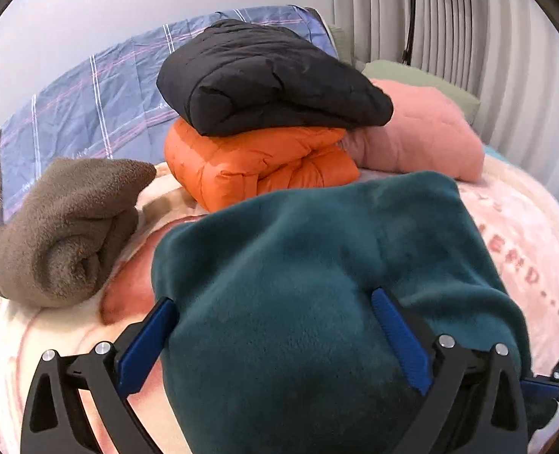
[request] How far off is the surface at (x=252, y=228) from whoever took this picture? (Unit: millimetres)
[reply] about 116 millimetres
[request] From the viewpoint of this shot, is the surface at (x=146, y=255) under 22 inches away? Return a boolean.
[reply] true
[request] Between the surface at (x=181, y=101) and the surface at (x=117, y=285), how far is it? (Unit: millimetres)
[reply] about 207 millimetres
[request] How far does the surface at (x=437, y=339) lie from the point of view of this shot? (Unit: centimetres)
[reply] about 6.1 centimetres
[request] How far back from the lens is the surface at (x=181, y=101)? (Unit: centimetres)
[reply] about 19.6 centimetres
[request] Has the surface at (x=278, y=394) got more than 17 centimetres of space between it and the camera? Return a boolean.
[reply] false
